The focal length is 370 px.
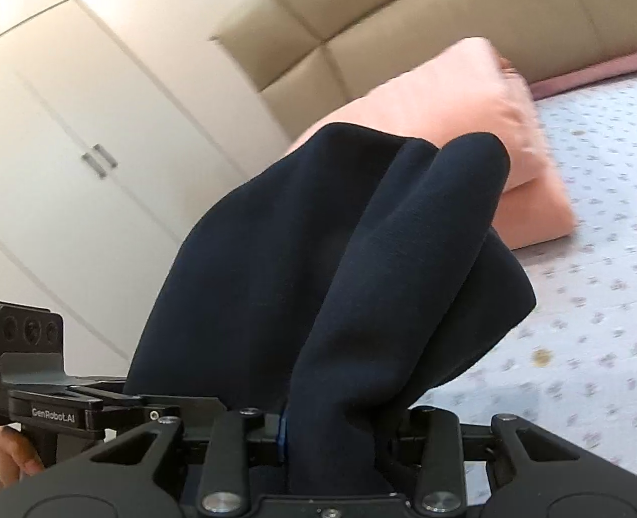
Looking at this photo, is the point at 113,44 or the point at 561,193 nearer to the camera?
the point at 561,193

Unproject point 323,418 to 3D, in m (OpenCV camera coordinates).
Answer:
(0.001, 0.040, 0.088)

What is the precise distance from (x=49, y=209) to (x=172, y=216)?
0.52m

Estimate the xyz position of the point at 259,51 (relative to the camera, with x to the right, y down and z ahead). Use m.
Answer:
(-0.203, -0.704, 1.112)

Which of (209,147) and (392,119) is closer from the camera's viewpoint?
(392,119)

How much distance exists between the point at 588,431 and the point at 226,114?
1721mm

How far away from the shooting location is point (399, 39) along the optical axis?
92.2 centimetres

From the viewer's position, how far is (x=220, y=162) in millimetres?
1674

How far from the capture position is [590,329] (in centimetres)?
30.6

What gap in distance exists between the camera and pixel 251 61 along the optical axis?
1148mm

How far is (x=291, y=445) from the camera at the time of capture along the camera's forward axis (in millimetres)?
89

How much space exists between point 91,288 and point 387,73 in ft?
3.94

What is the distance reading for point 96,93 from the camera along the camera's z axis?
123.5 cm

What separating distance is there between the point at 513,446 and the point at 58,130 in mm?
1570

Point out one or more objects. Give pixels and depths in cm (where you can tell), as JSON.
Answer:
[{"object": "navy garment", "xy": [349, 273]}, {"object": "pink pillow", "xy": [494, 108], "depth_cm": 36.2}]

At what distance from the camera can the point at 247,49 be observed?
1.12m

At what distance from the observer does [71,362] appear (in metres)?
1.04

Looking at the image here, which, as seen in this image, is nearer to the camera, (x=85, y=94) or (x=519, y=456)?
(x=519, y=456)
